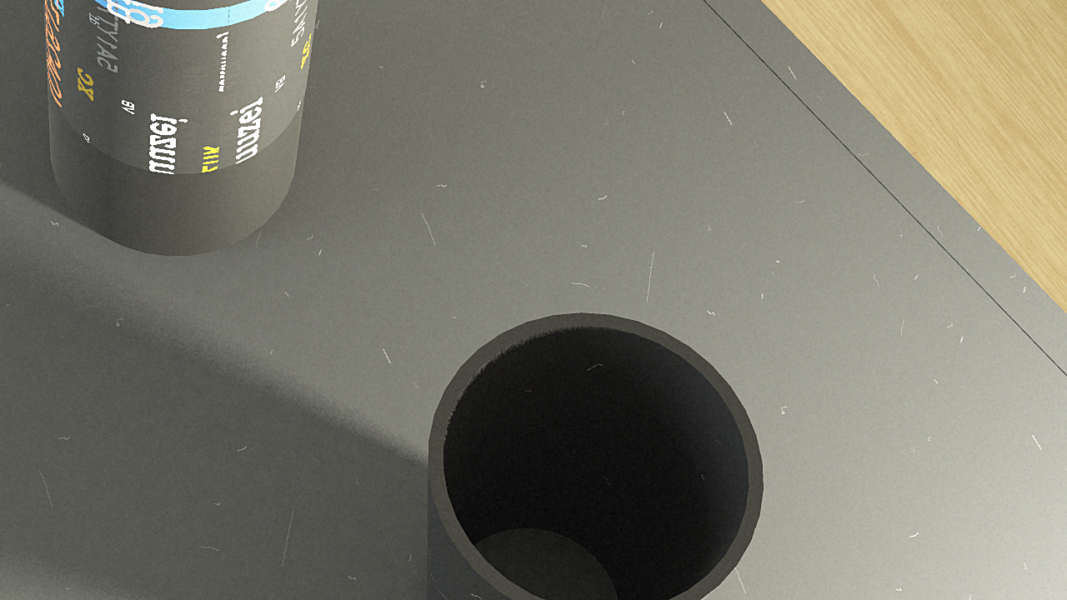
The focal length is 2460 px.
- In this image, which is closer: point (1053, 293) or point (512, 131)?
- point (512, 131)
- how far apart point (544, 472) and point (586, 217)
Use millimetres.
- approximately 89 millimetres
- Give me the depth of point (780, 387). Use millimetres.
- approximately 600 millimetres
